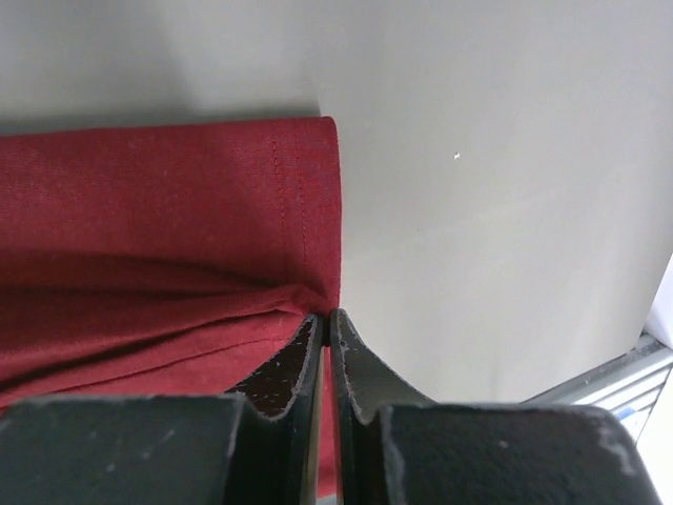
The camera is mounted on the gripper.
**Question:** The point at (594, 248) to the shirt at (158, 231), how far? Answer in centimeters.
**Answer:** Around 24.0 centimetres

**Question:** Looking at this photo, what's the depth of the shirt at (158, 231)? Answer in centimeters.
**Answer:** Around 14.2 centimetres

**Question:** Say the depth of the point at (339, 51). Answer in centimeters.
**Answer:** Around 13.6 centimetres

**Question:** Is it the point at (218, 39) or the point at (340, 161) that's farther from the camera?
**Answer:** The point at (340, 161)

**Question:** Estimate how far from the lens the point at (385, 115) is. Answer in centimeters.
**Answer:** Around 15.3 centimetres

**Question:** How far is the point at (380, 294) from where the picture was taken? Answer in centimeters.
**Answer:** Around 19.9 centimetres

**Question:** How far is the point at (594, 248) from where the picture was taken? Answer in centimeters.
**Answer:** Around 24.5 centimetres

